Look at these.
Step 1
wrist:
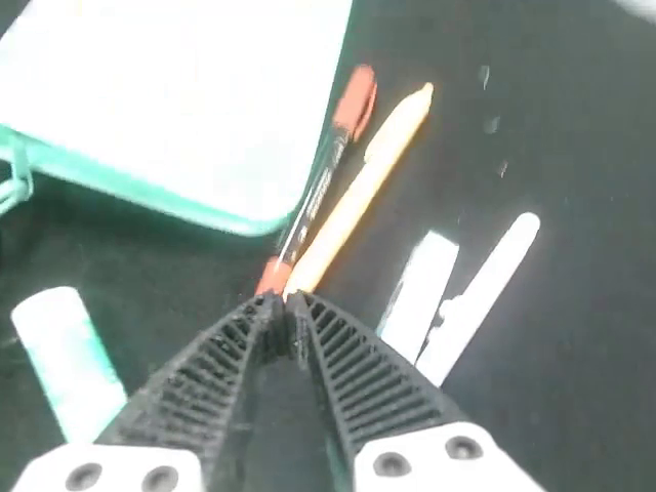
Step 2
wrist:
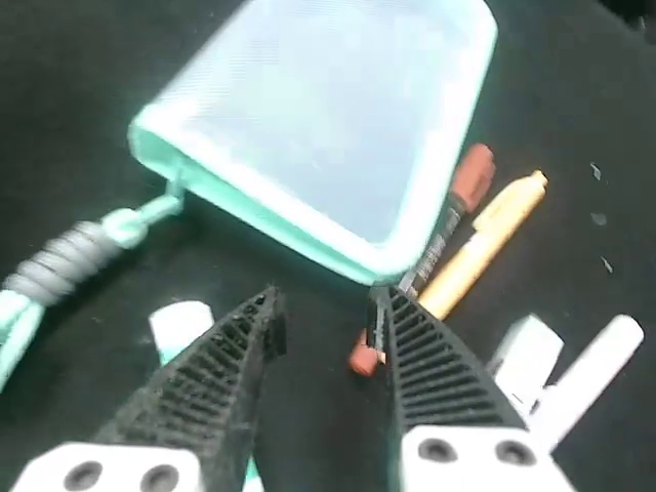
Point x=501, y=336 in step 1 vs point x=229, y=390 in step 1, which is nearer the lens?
point x=229, y=390 in step 1
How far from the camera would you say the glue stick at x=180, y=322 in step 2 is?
16.3 centimetres
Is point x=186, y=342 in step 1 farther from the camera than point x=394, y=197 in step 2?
no
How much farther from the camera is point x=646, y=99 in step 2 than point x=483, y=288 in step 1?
10.6 centimetres
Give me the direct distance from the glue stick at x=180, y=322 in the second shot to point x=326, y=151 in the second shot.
10.7 centimetres
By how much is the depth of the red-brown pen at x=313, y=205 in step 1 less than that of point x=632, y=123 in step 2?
9.5 centimetres
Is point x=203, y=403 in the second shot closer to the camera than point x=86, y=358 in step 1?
yes
